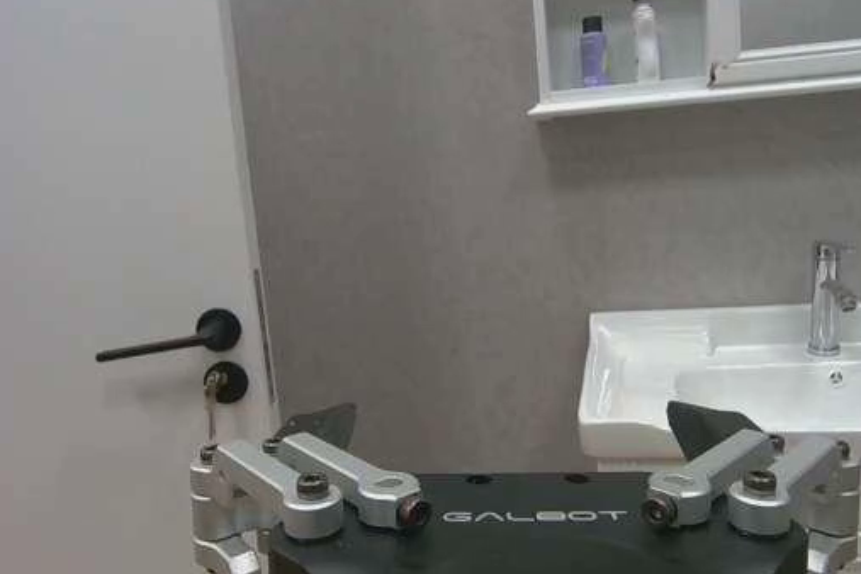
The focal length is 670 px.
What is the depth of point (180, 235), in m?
0.765
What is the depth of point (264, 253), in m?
1.368
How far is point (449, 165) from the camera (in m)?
1.269
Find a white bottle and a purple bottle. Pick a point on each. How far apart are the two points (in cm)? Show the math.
White bottle: pixel (647, 50), depth ≈ 109.3 cm
Purple bottle: pixel (595, 41), depth ≈ 111.9 cm
Gap in the image plane ≈ 8.5 cm
Depth gap = 111.9 - 109.3 = 2.6 cm
Total distance = √(gap in the image plane² + depth gap²) = √(8.5² + 2.6²) = 8.9 cm
